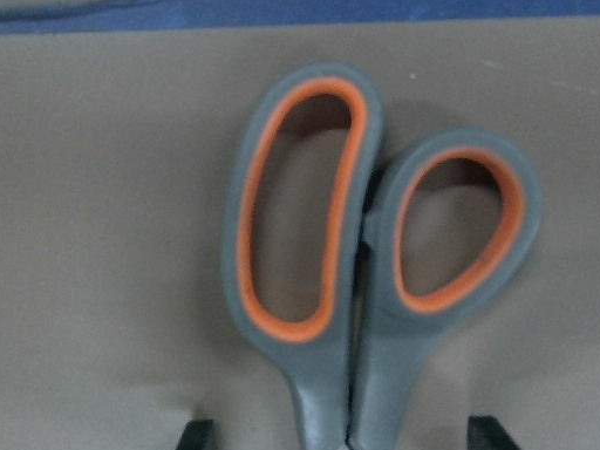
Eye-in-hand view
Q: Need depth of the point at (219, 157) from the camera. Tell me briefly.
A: I'd say 142 millimetres.
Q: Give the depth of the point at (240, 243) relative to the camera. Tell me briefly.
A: Roughly 138 millimetres.
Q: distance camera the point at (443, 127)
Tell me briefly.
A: About 146 millimetres from the camera.
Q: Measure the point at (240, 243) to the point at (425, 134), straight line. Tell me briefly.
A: Straight line: 57 millimetres.
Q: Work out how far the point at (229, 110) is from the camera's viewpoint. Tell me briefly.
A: The point at (229, 110) sits about 141 millimetres away.
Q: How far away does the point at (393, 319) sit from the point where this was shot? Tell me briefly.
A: 139 millimetres.
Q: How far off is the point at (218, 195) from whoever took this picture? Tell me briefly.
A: Around 143 millimetres.
